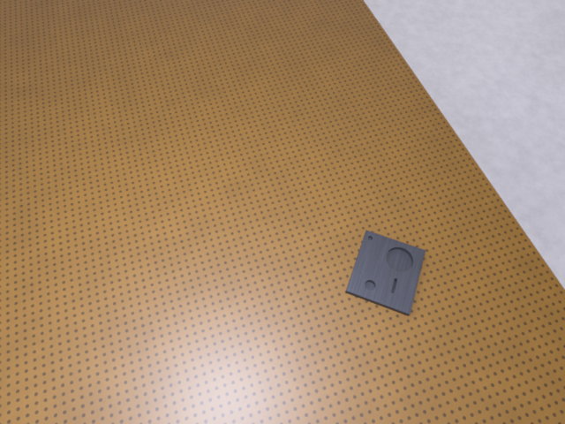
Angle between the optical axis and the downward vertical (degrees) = 30
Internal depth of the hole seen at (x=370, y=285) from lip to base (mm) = 8
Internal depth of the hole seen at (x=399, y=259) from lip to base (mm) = 8
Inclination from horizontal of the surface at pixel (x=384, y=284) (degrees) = 0
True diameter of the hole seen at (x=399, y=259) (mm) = 42
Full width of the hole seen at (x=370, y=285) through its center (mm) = 16
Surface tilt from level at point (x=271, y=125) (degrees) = 0
